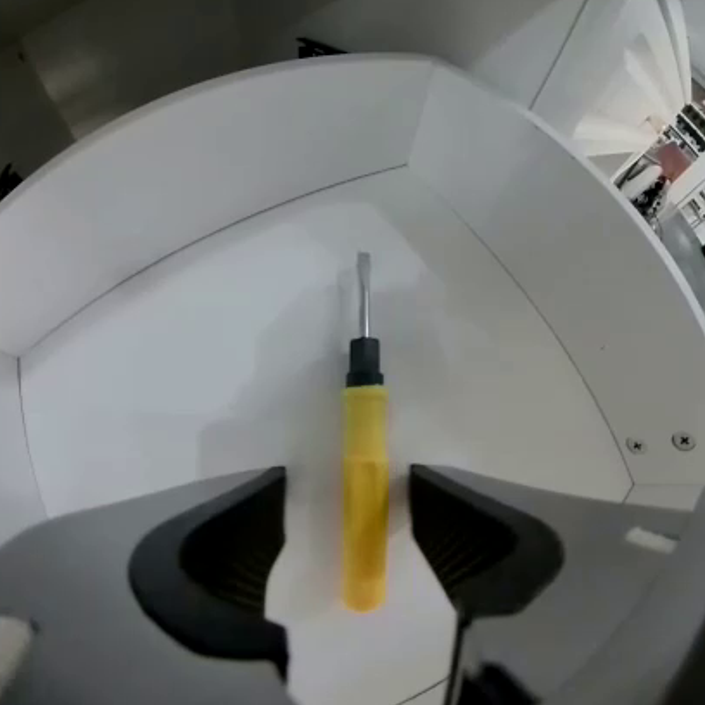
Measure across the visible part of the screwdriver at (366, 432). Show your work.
Physical size ≈ 1.9 cm
Opposite edges: (342, 432), (386, 432)
Apparent size = 386 − 342 = 44 px
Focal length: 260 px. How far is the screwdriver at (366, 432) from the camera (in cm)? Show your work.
Depth = focal length × physical size ÷ apparent size = 260 × 1.9 ÷ 44 = 11.2 cm
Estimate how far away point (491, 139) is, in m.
0.11
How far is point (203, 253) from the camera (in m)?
0.13
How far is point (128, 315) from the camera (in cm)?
11.7
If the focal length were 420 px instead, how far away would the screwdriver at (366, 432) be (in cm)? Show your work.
Depth = focal length × physical size ÷ apparent size = 420 × 1.9 ÷ 44 = 18.1 cm
